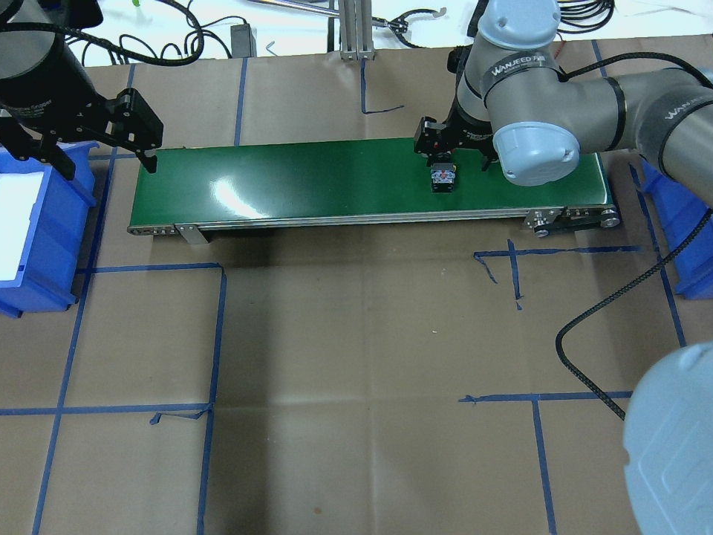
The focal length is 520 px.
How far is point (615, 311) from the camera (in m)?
0.827
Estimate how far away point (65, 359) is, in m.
0.839
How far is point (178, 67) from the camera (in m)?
1.087
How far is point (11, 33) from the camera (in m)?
0.378
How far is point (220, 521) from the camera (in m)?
0.728
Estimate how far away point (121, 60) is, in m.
1.132
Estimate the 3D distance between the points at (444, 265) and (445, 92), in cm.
37.8
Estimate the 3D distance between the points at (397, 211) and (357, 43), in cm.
40.7
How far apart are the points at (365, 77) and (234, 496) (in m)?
0.796
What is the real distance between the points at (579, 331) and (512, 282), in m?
0.126
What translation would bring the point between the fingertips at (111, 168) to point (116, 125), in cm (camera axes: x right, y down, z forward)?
3.2, -3.1, -5.8
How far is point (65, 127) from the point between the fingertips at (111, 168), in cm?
8.5
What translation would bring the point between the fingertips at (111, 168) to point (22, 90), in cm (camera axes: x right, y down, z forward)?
0.3, -3.2, -15.9
